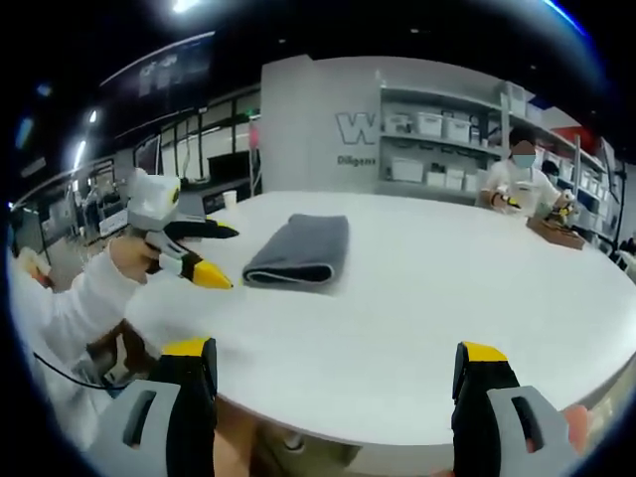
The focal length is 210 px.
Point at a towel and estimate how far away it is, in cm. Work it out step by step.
Pixel: (298, 250)
Edge pixels: (262, 248), (346, 255)
Apparent span = √((346 - 262)² + (255 - 248)²) = 84 px
Physical span ≈ 18.2 cm
Distance from the camera = focal length × physical span / apparent span = 210 × 18.2 / 84 = 45.5 cm
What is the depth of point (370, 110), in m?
2.333
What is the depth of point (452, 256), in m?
0.464
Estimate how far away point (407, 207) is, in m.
0.932
